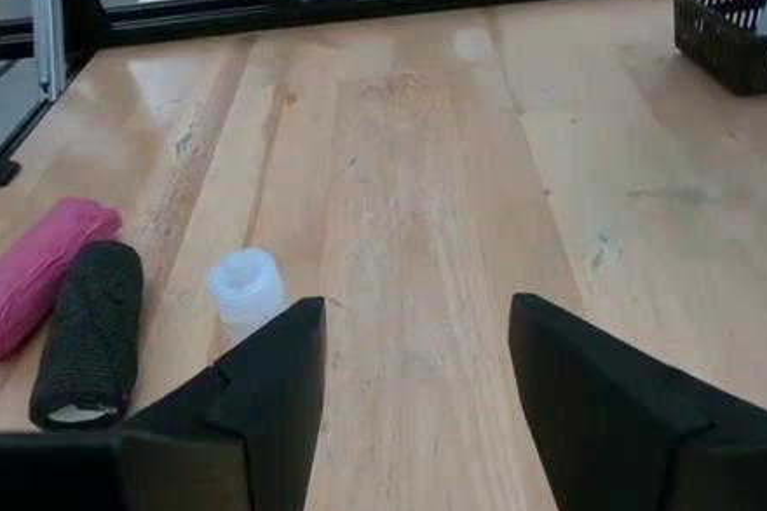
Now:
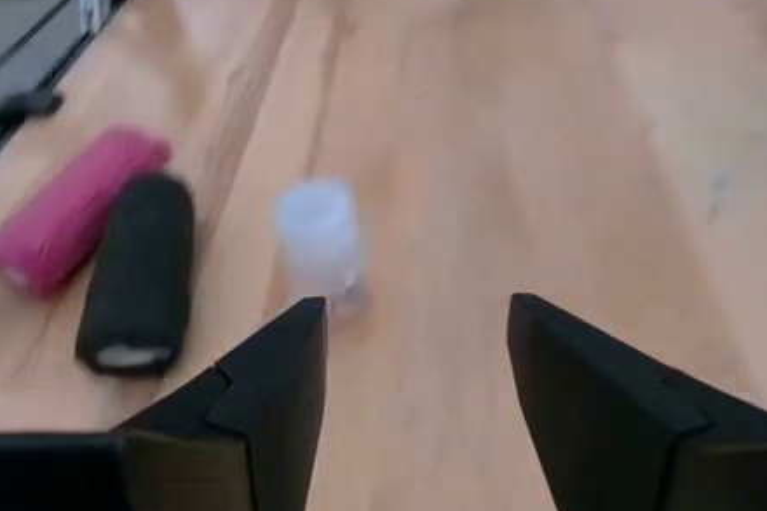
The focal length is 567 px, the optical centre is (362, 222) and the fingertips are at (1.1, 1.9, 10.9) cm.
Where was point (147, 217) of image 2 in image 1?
[99, 282]
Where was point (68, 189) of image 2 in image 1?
[25, 257]
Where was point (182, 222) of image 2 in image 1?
[132, 286]
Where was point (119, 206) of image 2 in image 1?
[72, 273]
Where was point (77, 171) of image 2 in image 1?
[33, 240]
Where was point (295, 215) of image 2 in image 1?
[230, 278]
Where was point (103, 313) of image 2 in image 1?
[57, 373]
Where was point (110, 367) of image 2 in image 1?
[63, 423]
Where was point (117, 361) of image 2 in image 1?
[69, 418]
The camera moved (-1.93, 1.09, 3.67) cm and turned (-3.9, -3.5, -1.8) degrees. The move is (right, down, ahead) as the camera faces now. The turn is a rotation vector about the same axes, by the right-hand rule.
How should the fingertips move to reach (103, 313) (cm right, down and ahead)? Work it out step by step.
Match in image 1: (57, 373)
Lens distortion: small
Without the rotation = (57, 373) rotated by (3.9, 3.5, 1.8) degrees = (101, 320)
Parallax in y = 320 - 313 = 7 px, too small to triangulate
Estimated depth ~ 23.2 cm
Right of the camera = (x - centre x) * depth / focal length = (103 - 362) * 23.2 / 567 = -10.6 cm
Down from the camera = (y - centre y) * depth / focal length = (313 - 222) * 23.2 / 567 = 3.7 cm
Offset = (right, down, depth) - fingertips = (-10.6, 3.7, 23.2) - (1.1, 1.9, 10.9) = (-11.7, 1.8, 12.3) cm
Between the fingers? no
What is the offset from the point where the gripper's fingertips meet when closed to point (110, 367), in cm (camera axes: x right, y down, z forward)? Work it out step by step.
Match in image 1: (63, 423)
Lens distortion: small
Without the rotation = (63, 423) rotated by (3.9, 3.5, 1.8) degrees = (106, 367)
Parallax in x = 106 - 110 = -4 px, too small to triangulate
Estimated depth ~ 23.8 cm
Right of the camera = (x - centre x) * depth / focal length = (110 - 362) * 23.8 / 567 = -10.6 cm
Down from the camera = (y - centre y) * depth / focal length = (367 - 222) * 23.8 / 567 = 6.1 cm
Offset = (right, down, depth) - fingertips = (-10.6, 6.1, 23.8) - (1.1, 1.9, 10.9) = (-11.7, 4.2, 12.9) cm
Between the fingers? no
